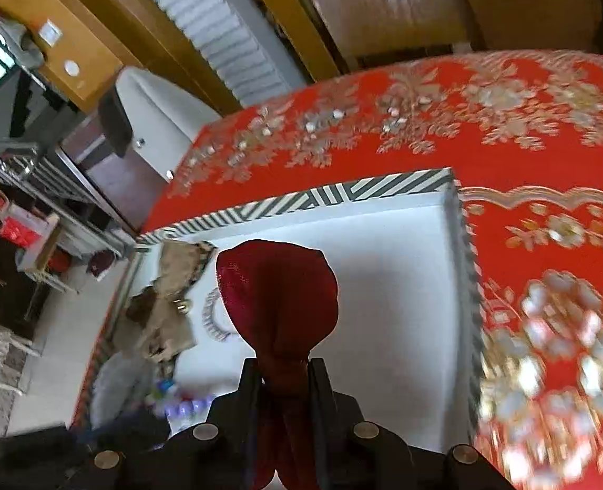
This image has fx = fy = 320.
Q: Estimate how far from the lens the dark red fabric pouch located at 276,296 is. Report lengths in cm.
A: About 10.1 cm
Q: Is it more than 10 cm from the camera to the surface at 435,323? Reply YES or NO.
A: YES
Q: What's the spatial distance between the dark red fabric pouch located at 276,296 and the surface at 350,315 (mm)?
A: About 124 mm
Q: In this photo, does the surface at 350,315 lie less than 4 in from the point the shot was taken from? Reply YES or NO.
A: NO
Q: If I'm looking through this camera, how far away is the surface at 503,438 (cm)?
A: About 12.9 cm
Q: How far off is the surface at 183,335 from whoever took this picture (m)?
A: About 0.258 m
